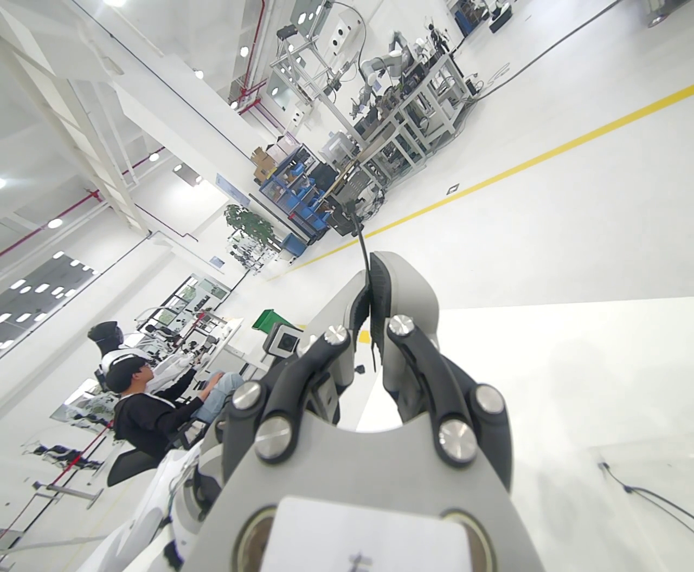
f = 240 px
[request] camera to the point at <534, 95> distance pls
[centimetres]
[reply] I'd estimate 245.5 centimetres.
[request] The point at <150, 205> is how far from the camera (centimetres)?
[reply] The depth is 627.1 centimetres.
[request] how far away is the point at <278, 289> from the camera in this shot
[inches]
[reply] Maybe 189.8 inches.
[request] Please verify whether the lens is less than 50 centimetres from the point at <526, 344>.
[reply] Yes
